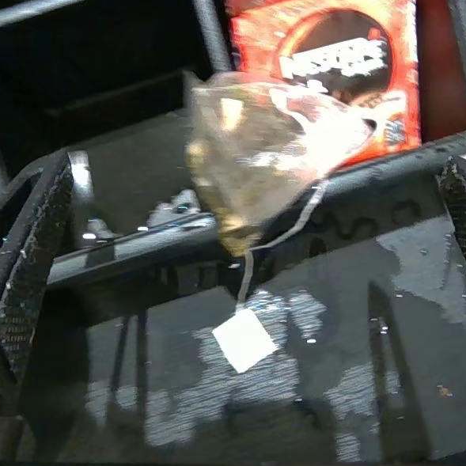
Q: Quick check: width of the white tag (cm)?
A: 2.0 cm
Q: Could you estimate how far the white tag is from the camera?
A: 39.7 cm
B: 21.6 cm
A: B: 21.6 cm
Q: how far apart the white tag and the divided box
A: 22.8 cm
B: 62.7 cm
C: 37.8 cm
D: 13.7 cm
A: D: 13.7 cm
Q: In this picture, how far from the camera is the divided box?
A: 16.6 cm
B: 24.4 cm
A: A: 16.6 cm
